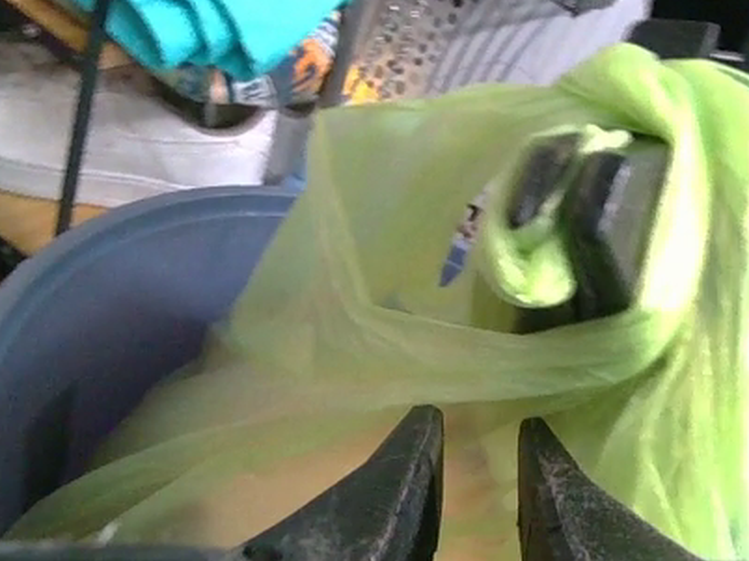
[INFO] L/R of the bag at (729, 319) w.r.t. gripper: right
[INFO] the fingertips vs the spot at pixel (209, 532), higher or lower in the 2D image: higher
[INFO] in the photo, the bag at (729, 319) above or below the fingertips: above
